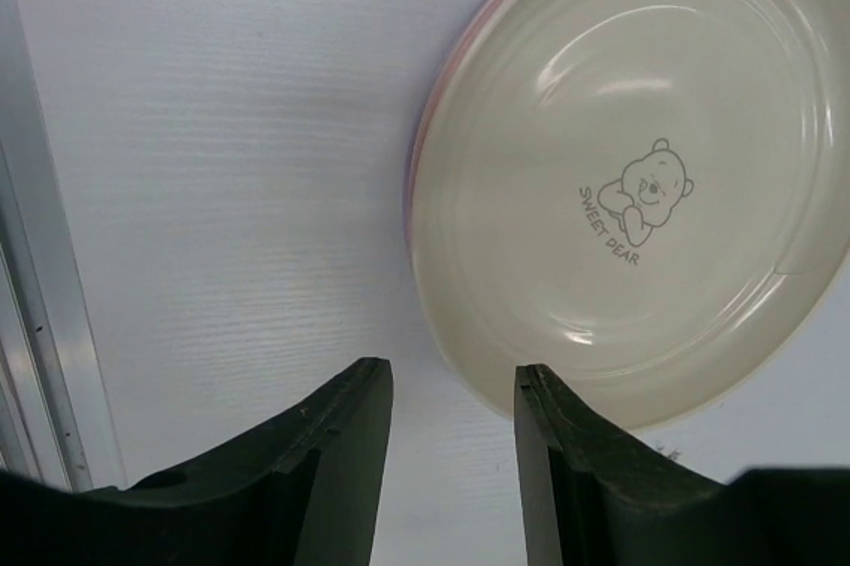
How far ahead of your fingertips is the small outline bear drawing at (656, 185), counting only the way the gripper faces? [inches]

4.3 inches

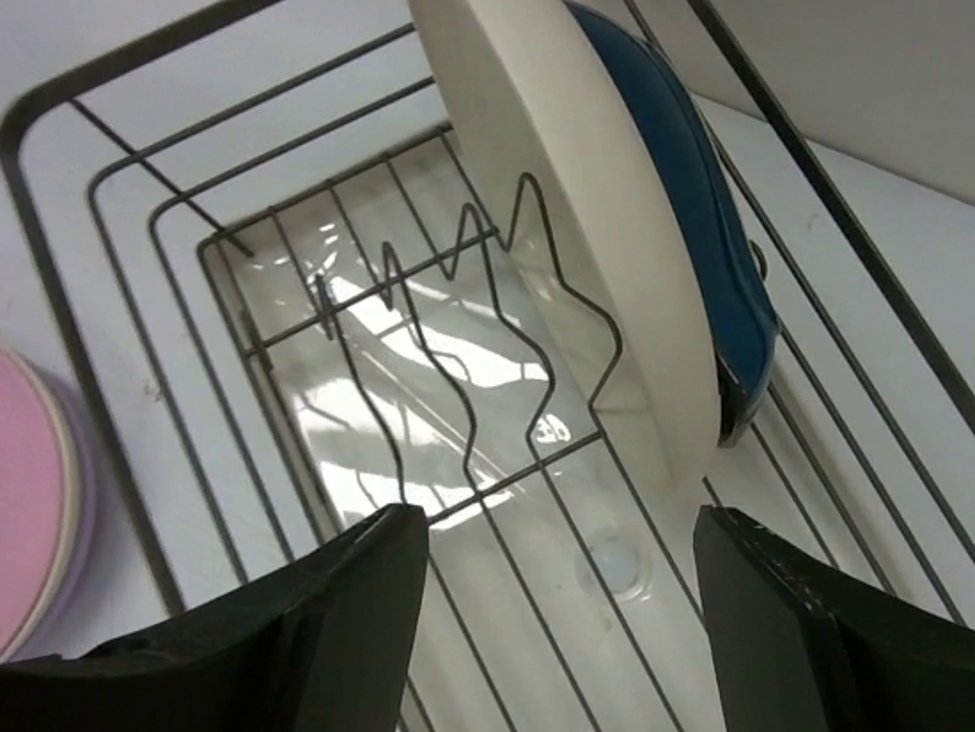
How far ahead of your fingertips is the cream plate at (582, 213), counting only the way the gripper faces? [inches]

1.7 inches

